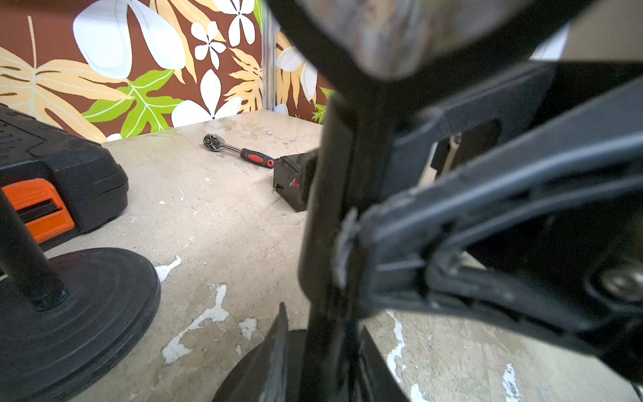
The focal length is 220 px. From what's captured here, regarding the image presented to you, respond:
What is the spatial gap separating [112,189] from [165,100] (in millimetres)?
370

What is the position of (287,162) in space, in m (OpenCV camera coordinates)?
(-0.043, -0.046, 0.309)

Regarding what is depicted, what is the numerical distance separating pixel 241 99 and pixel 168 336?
0.673m

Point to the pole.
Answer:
(326, 209)

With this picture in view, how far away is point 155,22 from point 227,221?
0.451 m

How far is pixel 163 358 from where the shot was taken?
15.1cm

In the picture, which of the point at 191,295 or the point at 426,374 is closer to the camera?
the point at 426,374

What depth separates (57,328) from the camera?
0.138 metres

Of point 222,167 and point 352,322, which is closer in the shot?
point 352,322

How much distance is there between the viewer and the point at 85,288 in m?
0.159

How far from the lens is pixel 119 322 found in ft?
0.489

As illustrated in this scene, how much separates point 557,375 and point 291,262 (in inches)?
9.17

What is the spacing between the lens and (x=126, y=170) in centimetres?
33.1

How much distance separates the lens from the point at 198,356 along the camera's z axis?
6.07 inches

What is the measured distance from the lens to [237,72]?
657 millimetres

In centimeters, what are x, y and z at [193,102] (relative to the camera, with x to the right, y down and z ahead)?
(-31.8, -22.6, 56.6)

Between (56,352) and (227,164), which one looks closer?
(56,352)

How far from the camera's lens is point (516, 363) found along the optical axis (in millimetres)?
178
